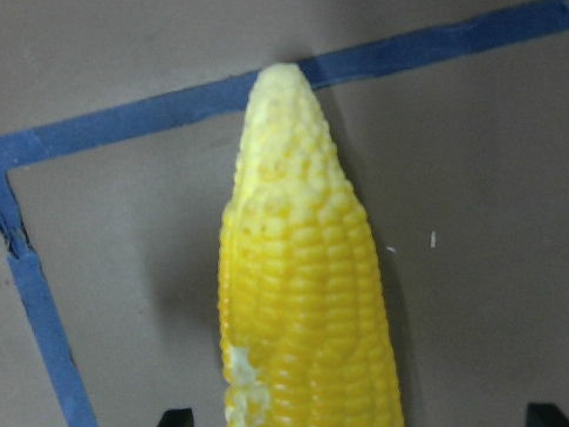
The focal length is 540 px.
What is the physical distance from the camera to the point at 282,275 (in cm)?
12.9

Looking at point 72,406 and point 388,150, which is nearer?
point 388,150

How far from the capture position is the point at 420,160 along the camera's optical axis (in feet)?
0.522

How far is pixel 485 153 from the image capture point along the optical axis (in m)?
0.157

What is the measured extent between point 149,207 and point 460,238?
0.312ft

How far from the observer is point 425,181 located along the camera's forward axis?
0.526ft

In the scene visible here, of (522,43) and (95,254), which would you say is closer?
(522,43)

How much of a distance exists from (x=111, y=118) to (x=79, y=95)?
0.011 m

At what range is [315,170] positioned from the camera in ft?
0.440

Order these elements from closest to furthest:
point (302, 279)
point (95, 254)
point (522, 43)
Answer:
point (302, 279)
point (522, 43)
point (95, 254)

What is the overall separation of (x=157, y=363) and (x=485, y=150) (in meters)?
0.122

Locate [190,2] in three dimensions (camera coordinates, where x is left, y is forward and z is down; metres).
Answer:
(0.026, 0.155, -0.059)

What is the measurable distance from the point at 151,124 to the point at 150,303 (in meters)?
0.056

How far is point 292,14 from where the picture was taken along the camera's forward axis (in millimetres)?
153

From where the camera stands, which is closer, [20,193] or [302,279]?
[302,279]

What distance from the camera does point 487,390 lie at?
0.173m

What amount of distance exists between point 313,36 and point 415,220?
61 millimetres

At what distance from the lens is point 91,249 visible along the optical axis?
17.1cm

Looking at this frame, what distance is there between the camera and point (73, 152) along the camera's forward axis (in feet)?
0.542

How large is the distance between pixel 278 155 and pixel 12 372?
120 millimetres

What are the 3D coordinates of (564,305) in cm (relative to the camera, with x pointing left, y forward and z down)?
(-8.8, 16.5, 2.9)

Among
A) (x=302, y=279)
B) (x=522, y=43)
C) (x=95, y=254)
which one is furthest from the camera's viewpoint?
(x=95, y=254)

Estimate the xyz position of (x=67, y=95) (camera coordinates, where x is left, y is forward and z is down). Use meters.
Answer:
(0.063, 0.162, -0.034)
